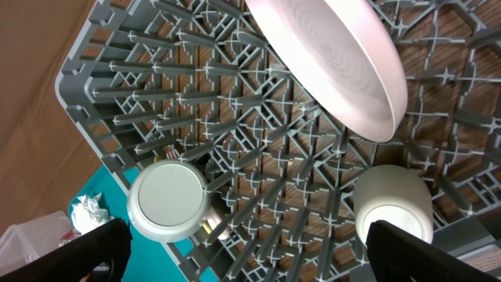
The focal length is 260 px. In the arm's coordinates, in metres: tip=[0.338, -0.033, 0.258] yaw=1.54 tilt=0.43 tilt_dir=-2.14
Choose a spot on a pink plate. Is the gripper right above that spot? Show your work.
Pink plate: at (327, 36)
Spot straight below the gripper: (322, 128)
Error right in the picture ~ 0.004 m
Error up in the picture ~ 0.102 m
Picture right, in the arm's axes = (cos(yaw), sin(yaw)) = (cos(1.54), sin(1.54)) = (0.031, 1.000)
Picture up, in the arm's axes = (-sin(yaw), cos(yaw)) = (-1.000, 0.031)
Move = error right * picture right + error up * picture up = 0.004 * (0.031, 1.000) + 0.102 * (-1.000, 0.031) = (-0.102, 0.007) m
Goal = tip + move = (0.338, -0.033) + (-0.102, 0.007) = (0.236, -0.026) m
Length of the move = sqrt((-0.102)**2 + 0.007**2) = 0.102 m
Lined up (within 0.02 m)? 0.102 >= 0.02, so no
